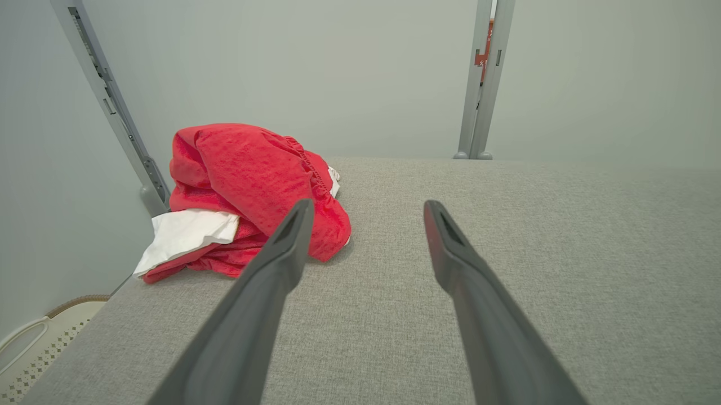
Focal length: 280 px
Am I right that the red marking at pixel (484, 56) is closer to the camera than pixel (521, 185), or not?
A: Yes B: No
B
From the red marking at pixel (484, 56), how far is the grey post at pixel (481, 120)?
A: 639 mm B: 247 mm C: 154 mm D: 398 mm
C
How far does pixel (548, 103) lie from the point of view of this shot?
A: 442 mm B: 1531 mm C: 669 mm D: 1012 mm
C
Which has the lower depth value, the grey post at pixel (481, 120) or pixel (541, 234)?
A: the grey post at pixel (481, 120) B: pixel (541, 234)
B
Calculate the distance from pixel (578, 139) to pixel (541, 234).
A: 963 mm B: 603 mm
B
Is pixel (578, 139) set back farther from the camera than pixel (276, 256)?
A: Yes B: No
A
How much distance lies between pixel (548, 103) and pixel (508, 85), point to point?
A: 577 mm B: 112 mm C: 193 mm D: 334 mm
B
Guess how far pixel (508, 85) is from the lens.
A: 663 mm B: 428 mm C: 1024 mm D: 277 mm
A
